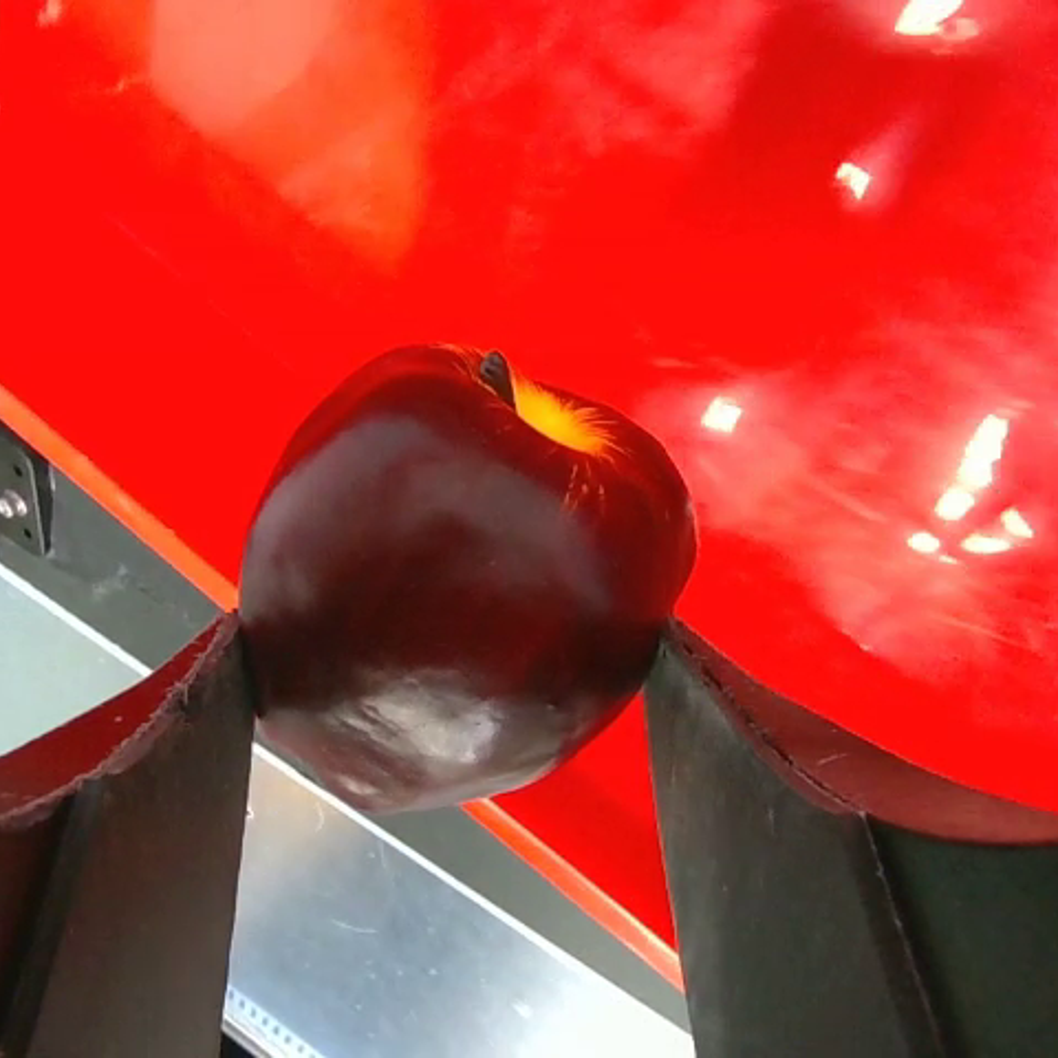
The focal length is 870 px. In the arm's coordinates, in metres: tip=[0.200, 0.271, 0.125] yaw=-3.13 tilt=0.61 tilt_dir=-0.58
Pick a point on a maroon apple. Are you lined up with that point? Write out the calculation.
Maroon apple: at (470, 545)
Going straight down, the gripper lands at: (458, 633)
Offset right in the picture ≈ 0.011 m
Offset up in the picture ≈ 0.030 m
Picture right, in the arm's axes = (cos(yaw), sin(yaw)) = (cos(-3.13), sin(-3.13)) = (-1.000, -0.012)
Picture up, in the arm's axes = (-sin(yaw), cos(yaw)) = (0.012, -1.000)
Move = offset right × picture right + offset up × picture up = 0.011 × (-1.000, -0.012) + 0.030 × (0.012, -1.000) = (-0.011, -0.030) m
Target = tip + move = (0.200, 0.271) + (-0.011, -0.030) = (0.189, 0.241) m
Length of the move = √((-0.011)² + (-0.030)²) = 0.032 m
Lined up (within 0.02 m)? 0.032 ≥ 0.02, so no
